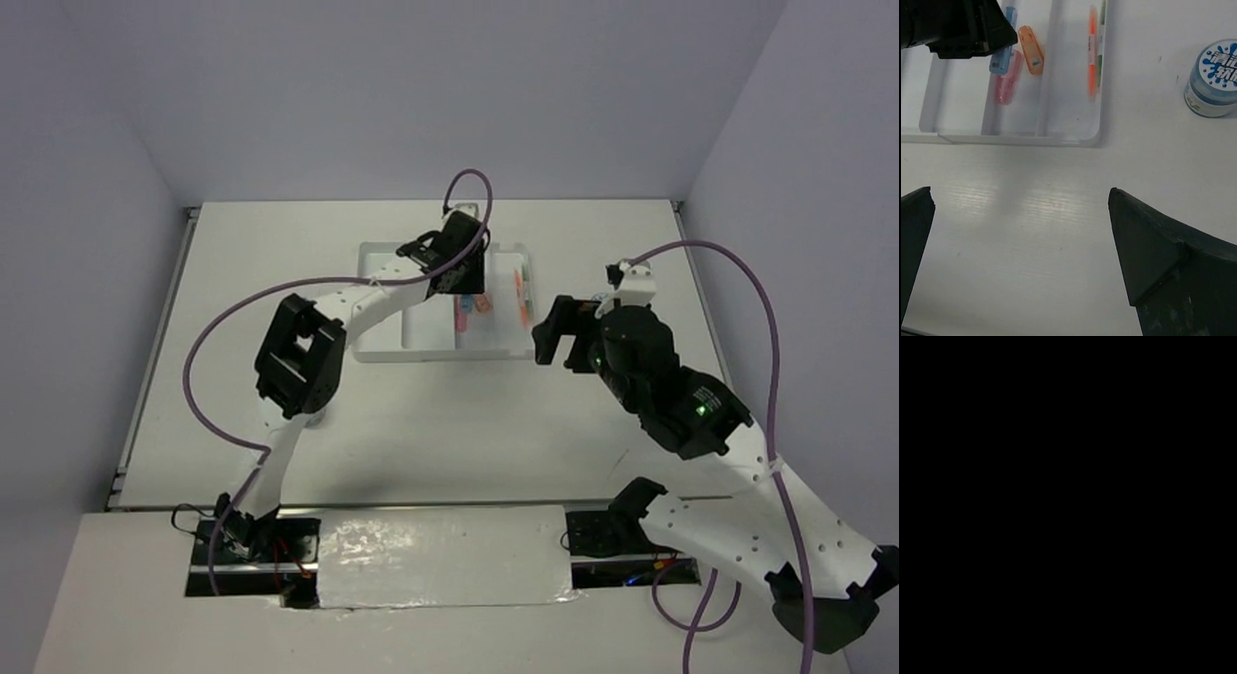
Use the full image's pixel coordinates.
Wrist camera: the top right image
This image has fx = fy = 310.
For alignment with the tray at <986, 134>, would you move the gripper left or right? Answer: left
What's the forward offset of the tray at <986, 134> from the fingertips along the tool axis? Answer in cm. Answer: 23.0
